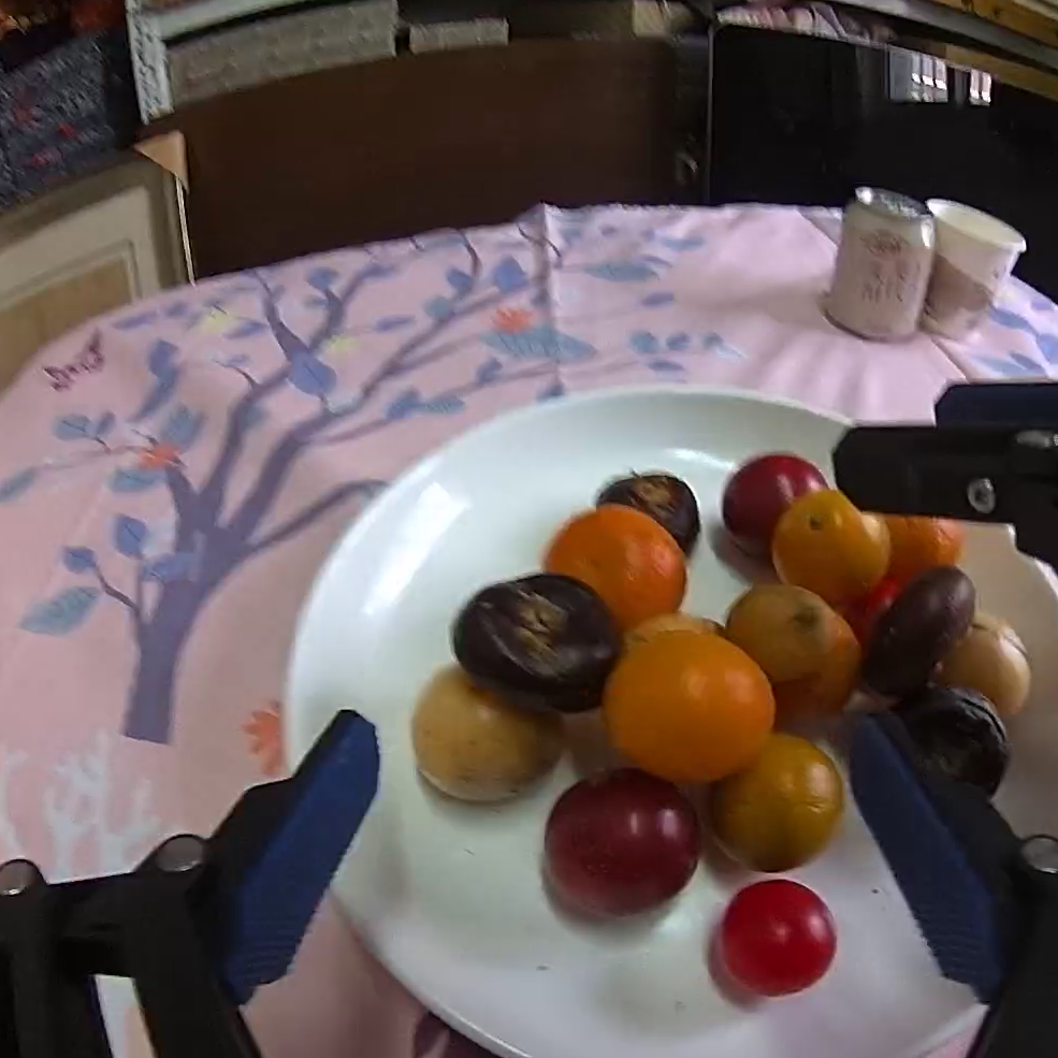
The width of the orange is 0.040 metres.
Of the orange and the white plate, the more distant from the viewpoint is the white plate.
